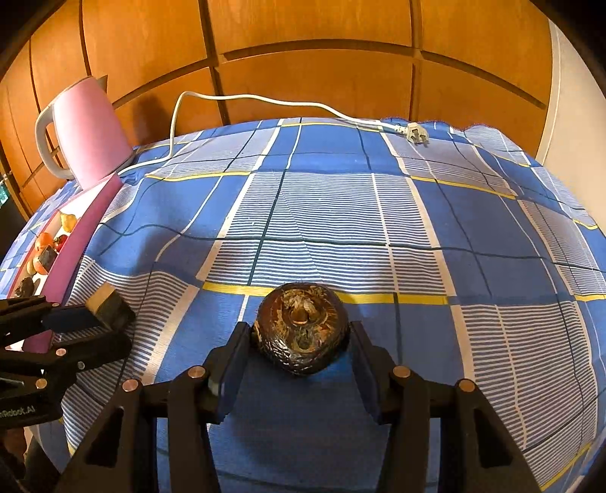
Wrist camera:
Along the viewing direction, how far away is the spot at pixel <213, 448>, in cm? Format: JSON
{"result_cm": 8.1}
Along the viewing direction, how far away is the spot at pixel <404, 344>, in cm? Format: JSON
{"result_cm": 11.3}
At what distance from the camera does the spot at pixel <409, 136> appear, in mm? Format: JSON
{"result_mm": 288}
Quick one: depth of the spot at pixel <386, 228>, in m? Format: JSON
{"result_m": 0.174}
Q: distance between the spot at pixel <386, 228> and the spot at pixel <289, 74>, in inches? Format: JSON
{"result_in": 14.5}
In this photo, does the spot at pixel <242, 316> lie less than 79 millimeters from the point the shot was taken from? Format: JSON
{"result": false}
